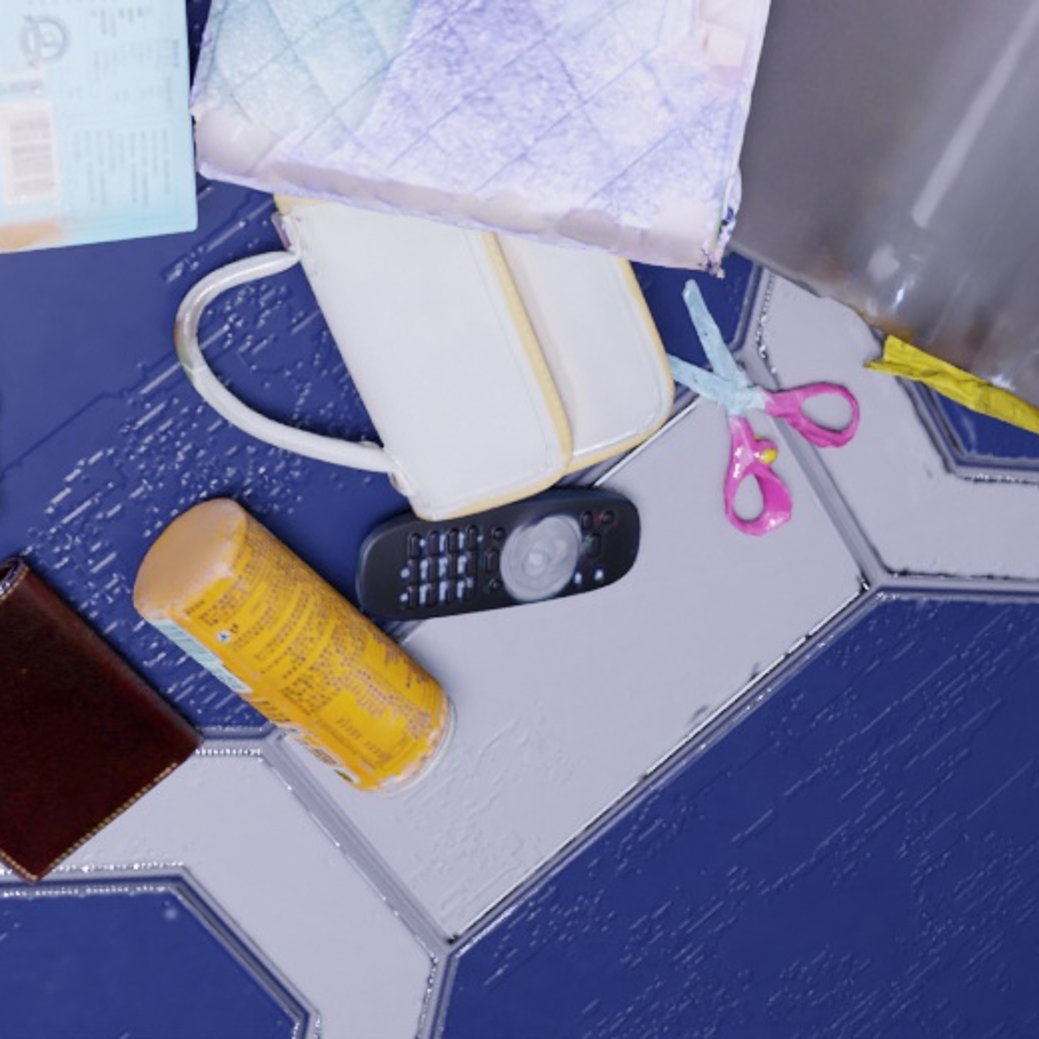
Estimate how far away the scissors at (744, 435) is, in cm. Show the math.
Edges: (682, 297), (859, 421)
True size across the line of sight ≈ 9.9 cm
Size in the image = √((859 - 682)² + (421 - 297)²) = 216 px
Focal length ≈ 1830 px
Depth = focal length · true size / size in the image = 1830 · 9.9 / 216 = 83.9 cm
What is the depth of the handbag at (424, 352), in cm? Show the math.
Edges: (173, 323), (669, 414)
True size across the line of sight ≈ 20.1 cm
Size in the image = √((669 - 173)² + (414 - 323)²) = 504 px
Depth = focal length · true size / size in the image = 1830 · 20.1 / 504 = 73.0 cm
